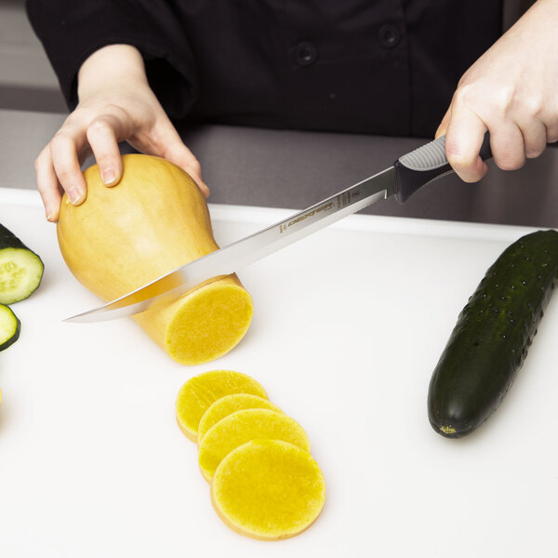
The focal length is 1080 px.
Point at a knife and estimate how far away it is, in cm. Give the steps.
Pixel: (287, 231)
Opposite edges: (64, 320), (488, 138)
Apparent span = √((488 - 64)² + (320 - 138)²) = 461 px
Actual span ≈ 33.3 cm
Depth = focal length · actual span / apparent span = 1080 · 33.3 / 461 = 78.0 cm
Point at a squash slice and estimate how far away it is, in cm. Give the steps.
Pixel: (268, 489)
Opposite edges: (211, 488), (325, 491)
Apparent span = √((325 - 211)² + (491 - 488)²) = 114 px
Actual span ≈ 6.9 cm
Depth = focal length · actual span / apparent span = 1080 · 6.9 / 114 = 65.4 cm
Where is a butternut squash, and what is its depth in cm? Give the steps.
Pixel: (152, 251)
Opposite edges: (86, 169), (228, 350)
Apparent span = √((228 - 86)² + (350 - 169)²) = 230 px
Actual span ≈ 16.2 cm
Depth = focal length · actual span / apparent span = 1080 · 16.2 / 230 = 76.1 cm
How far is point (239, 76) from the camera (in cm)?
105.6
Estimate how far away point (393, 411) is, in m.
0.74
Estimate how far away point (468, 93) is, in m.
0.77
